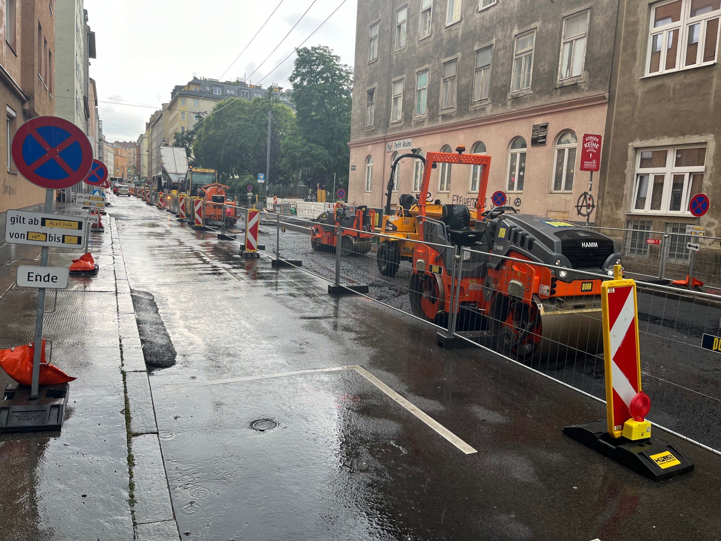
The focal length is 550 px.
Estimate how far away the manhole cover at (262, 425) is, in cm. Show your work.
Opposite edges: (251, 427), (276, 422)
Real span ≈ 20.3 cm
Apparent span = sqrt((276 - 251)^2 + (427 - 422)^2) = 25 px
Distance = focal length * real span / apparent span = 550 * 20.3 / 25 = 446.6 cm
